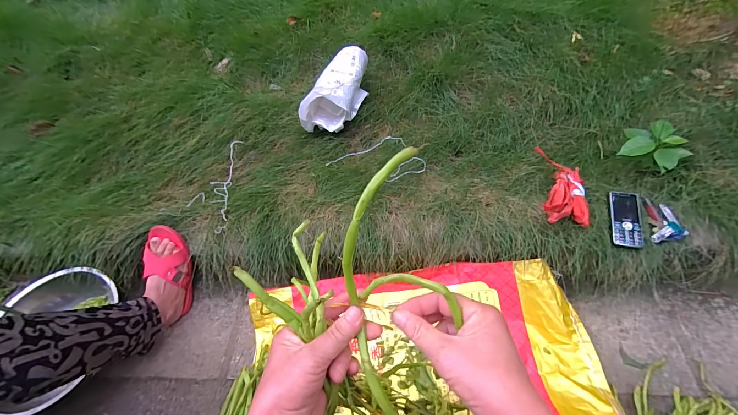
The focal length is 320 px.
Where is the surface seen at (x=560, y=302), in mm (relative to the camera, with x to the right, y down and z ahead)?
(403, 201, 680)

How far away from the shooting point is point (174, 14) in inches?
54.22

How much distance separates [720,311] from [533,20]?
0.983 metres

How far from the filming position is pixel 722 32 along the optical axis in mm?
1089

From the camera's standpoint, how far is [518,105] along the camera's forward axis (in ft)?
3.152

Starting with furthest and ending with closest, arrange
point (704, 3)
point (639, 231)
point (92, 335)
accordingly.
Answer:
point (704, 3)
point (639, 231)
point (92, 335)

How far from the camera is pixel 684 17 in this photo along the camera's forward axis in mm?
1189

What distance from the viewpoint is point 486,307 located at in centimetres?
27.3

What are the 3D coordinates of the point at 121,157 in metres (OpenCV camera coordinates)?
(-0.767, -0.156, 1.000)

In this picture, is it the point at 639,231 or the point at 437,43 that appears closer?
the point at 639,231

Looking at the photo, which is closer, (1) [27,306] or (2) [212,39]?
(1) [27,306]

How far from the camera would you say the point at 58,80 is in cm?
115.7

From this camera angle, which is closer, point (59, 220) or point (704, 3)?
point (59, 220)

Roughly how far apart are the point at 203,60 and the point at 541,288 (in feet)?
4.505

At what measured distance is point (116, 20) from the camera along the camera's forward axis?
1.393 metres

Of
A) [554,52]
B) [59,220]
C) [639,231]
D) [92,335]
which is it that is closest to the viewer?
[92,335]

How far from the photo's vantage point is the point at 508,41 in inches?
42.57

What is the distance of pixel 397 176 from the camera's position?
0.821 m

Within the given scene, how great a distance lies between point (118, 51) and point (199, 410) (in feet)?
4.364

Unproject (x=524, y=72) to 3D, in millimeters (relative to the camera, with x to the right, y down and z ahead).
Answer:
(494, -427, 1024)

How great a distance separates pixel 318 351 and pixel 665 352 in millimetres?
803

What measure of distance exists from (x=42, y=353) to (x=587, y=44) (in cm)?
153.6

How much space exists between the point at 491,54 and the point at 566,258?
69.9 centimetres
